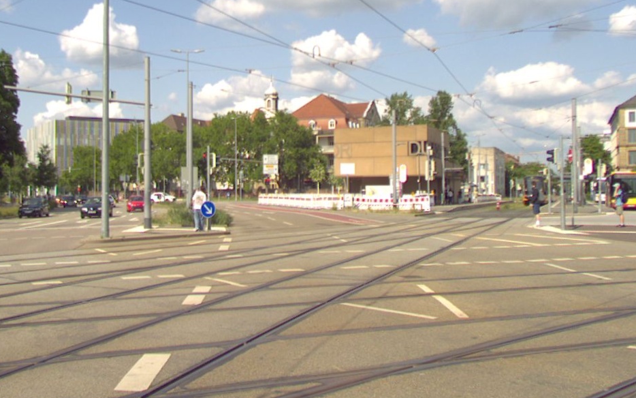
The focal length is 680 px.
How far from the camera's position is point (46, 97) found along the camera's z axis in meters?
27.5

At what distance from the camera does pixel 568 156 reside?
3064 cm

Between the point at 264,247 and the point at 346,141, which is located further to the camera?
the point at 346,141

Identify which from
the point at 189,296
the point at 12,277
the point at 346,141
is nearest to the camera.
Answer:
the point at 189,296

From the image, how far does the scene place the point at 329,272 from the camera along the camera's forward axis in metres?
14.1

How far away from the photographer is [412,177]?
66403 mm

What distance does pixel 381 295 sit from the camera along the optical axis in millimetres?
10847

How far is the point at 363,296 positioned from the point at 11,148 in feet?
214

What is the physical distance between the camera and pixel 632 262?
54.8 feet

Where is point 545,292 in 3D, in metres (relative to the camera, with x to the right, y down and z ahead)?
(3.52, 1.42, 11.50)

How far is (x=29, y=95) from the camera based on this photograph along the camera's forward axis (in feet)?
89.3

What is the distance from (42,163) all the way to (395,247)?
55.8m

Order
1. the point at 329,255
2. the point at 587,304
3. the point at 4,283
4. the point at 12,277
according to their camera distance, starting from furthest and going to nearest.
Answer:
the point at 329,255 > the point at 12,277 > the point at 4,283 > the point at 587,304

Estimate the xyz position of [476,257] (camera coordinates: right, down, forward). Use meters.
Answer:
(3.84, 1.40, 17.77)

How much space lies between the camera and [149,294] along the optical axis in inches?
415

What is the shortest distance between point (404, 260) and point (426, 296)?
614 cm

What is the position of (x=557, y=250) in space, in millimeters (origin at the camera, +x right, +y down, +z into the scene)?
(6463, 1356, 20011)

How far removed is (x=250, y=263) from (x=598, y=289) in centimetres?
723

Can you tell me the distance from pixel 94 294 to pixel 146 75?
19.7 meters

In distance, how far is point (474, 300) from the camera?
1028cm

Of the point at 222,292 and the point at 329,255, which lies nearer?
the point at 222,292

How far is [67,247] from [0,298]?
12772 millimetres
